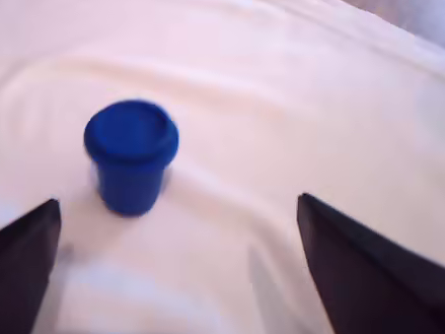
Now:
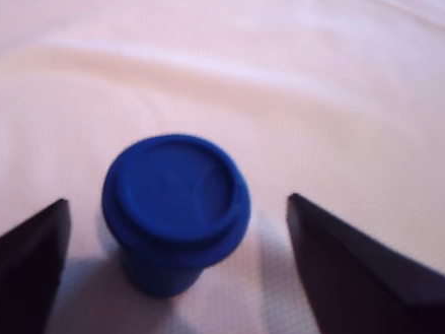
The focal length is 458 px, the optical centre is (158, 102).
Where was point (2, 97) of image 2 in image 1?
[39, 88]
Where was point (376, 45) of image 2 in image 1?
[330, 65]
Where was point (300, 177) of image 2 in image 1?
[245, 151]
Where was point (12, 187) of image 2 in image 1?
[40, 143]
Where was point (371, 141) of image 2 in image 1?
[307, 131]
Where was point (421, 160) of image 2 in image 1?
[344, 147]
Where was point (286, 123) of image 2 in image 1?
[243, 116]
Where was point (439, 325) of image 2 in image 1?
on the gripper
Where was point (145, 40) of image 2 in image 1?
[146, 55]
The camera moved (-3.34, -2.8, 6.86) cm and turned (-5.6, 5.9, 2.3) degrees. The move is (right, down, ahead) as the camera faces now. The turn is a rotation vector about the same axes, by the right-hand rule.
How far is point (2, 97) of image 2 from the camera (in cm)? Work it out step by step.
Same point in image 1: (39, 88)
Lens distortion: small
Without the rotation = (39, 88) rotated by (5.6, -5.9, -2.3) degrees = (-15, 48)
Parallax in y = 48 - 97 = -49 px
Pixels from centre = 48 - 102 = -54 px
Depth = (focal length · move down - pixels from centre · move ahead) / parallax = (458 · (-2.8) - (-54) · 6.86) / (-49) = (-1282.4 - (-370.44)) / (-49) = -911.96 / (-49) = 18.6 cm
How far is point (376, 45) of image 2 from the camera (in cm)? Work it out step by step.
Same point in image 1: (330, 65)
Lens distortion: small
Without the rotation = (330, 65) rotated by (5.6, -5.9, -2.3) degrees = (277, 16)
Parallax in x = 277 - 376 = -99 px
Pixels from centre = 277 - 158 = 119 px
Depth = (focal length · move right - pixels from centre · move ahead) / parallax = (458 · (-3.34) - 119 · 6.86) / (-99) = (-1529.72 - 816.34) / (-99) = -2346.06 / (-99) = 23.7 cm
